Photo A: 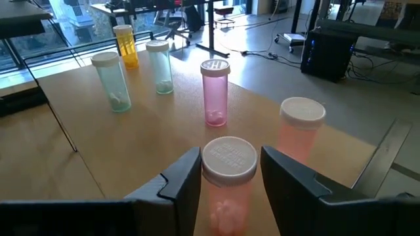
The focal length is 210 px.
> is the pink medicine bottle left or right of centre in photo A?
right
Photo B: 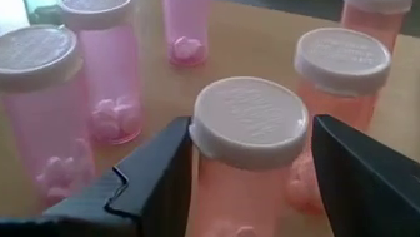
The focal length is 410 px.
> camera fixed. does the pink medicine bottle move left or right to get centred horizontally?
right
